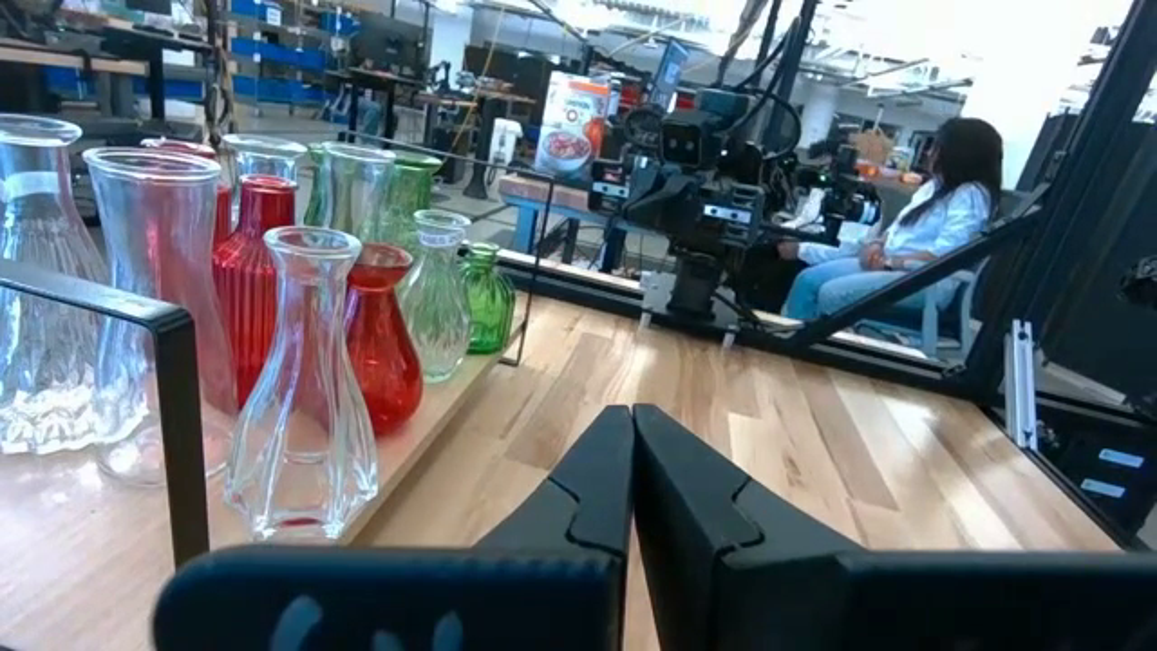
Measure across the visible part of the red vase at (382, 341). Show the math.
Physical size ~ 10.5 cm
Endpoints: (374, 244), (390, 431)
Apparent size = sqrt((390 - 374)**2 + (431 - 244)**2) = 188 px
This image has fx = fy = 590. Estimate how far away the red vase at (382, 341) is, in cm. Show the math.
Depth = focal length * physical size / apparent size = 590 * 10.5 / 188 = 33.0 cm
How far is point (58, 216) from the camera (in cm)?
25.2
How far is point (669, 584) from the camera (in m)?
0.08
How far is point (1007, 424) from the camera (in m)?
0.65
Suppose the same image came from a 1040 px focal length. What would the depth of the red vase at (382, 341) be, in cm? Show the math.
Depth = focal length * physical size / apparent size = 1040 * 10.5 / 188 = 58.1 cm
